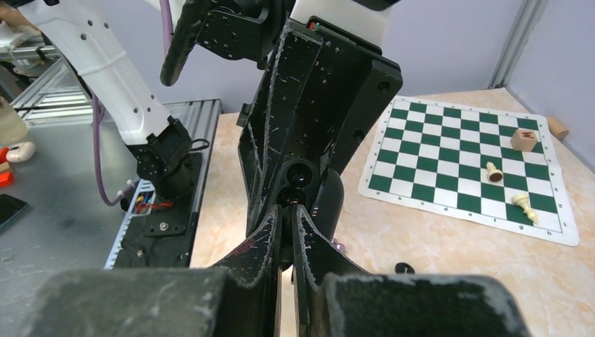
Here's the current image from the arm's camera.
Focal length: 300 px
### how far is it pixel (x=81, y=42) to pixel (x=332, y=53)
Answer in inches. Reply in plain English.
The distance separating pixel (x=81, y=42) and pixel (x=332, y=53) is roughly 13.2 in.

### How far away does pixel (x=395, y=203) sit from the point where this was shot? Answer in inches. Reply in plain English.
The z-distance from the camera to pixel (x=395, y=203) is 20.4 in.

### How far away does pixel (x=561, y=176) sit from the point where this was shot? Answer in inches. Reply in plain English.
In camera coordinates, pixel (x=561, y=176) has a depth of 21.0 in.

